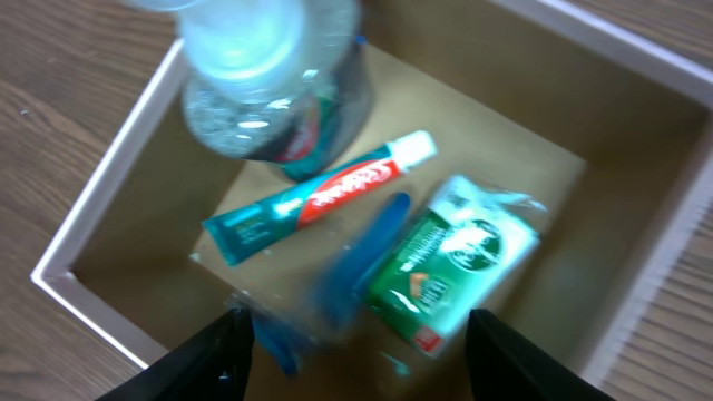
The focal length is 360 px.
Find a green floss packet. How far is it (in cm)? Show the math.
Position in the image: (469, 241)
Endpoints: (389, 325), (499, 203)
Apparent size = √((499 - 389)² + (325 - 203)²) = 164 px
Real size ≈ 8.6 cm
Distance = focal length × real size / apparent size = 360 × 8.6 / 164 = 18.9 cm
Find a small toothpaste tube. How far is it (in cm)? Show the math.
Position in the image: (251, 227)
Endpoints: (218, 244), (431, 137)
Apparent size = √((431 - 218)² + (244 - 137)²) = 238 px
Real size ≈ 14.2 cm
Distance = focal length × real size / apparent size = 360 × 14.2 / 238 = 21.5 cm
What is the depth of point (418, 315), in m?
0.19
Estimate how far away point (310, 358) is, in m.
0.21
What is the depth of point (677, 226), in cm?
11.2
